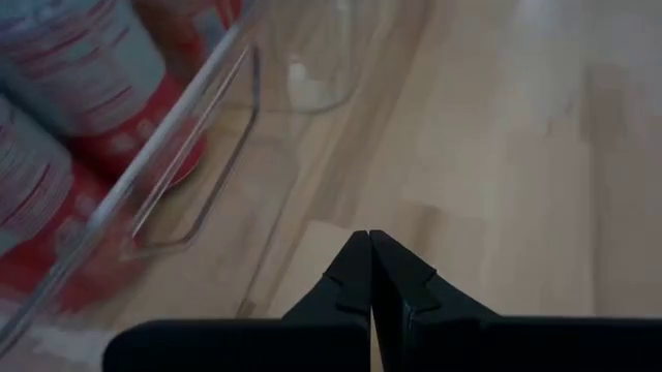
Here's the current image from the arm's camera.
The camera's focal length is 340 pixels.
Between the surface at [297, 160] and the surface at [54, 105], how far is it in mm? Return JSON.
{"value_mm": 115}
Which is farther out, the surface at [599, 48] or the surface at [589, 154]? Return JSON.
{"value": "surface at [599, 48]"}
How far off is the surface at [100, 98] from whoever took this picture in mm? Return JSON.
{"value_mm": 133}
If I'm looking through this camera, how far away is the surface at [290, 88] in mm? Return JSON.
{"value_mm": 242}
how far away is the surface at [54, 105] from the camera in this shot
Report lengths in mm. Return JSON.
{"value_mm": 127}
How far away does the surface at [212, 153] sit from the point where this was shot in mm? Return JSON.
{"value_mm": 214}
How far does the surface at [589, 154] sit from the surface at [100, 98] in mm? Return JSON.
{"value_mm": 241}
